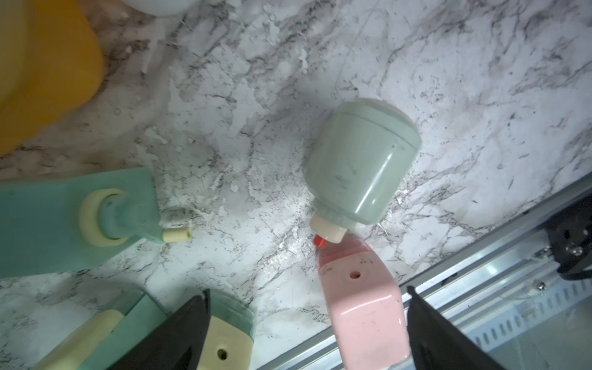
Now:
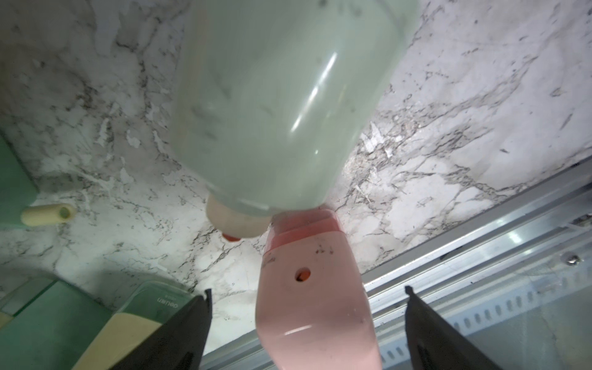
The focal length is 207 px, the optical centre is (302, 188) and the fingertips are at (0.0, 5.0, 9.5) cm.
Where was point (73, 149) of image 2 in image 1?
[194, 191]
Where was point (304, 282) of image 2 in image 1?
[357, 279]
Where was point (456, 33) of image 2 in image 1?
[435, 132]
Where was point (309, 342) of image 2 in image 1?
[364, 316]
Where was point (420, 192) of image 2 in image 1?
[422, 229]
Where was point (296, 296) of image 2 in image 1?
[353, 287]
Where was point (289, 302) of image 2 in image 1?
[349, 290]
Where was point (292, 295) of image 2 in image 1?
[350, 286]
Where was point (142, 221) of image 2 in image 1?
[224, 244]
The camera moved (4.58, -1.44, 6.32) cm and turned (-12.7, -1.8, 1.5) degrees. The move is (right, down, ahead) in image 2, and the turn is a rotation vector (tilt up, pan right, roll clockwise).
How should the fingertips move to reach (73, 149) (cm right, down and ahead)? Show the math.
Match in image 1: (194, 191)
Lens distortion: small
Without the rotation = (194, 191) rotated by (12.7, 1.8, -1.5) degrees = (200, 148)
Disparity in x = 200 - 73 = 127 px
Pixels from centre = 200 - 302 = -102 px
Depth = (focal length * move right - pixels from centre * move ahead) / disparity = (207 * 4.58 - (-102) * 6.32) / 127 = (948.06 - (-644.64)) / 127 = 1592.7 / 127 = 12.5 cm
Right of the camera ≈ -13.9 cm
Down from the camera ≈ -2.2 cm
From the fingertips = (right, down, depth) - fingertips = (-13.9, -2.2, 12.5) - (0.0, 5.0, 9.5) = (-13.9, -7.2, 3.0) cm
Would the fingertips close on that exact spot? no
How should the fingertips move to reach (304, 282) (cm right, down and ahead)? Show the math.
Match in image 1: (357, 279)
Lens distortion: small
Without the rotation = (357, 279) rotated by (12.7, 1.8, -1.5) degrees = (362, 227)
Disparity in x = 362 - 304 = 58 px
Pixels from centre = 362 - 302 = 60 px
Depth = (focal length * move right - pixels from centre * move ahead) / disparity = (207 * 4.58 - 60 * 6.32) / 58 = (948.06 - 379.2) / 58 = 568.86 / 58 = 9.8 cm
Right of the camera ≈ 0.1 cm
Down from the camera ≈ 4.2 cm
From the fingertips = (right, down, depth) - fingertips = (0.1, 4.2, 9.8) - (0.0, 5.0, 9.5) = (0.1, -0.8, 0.3) cm
Would the fingertips close on that exact spot? maybe
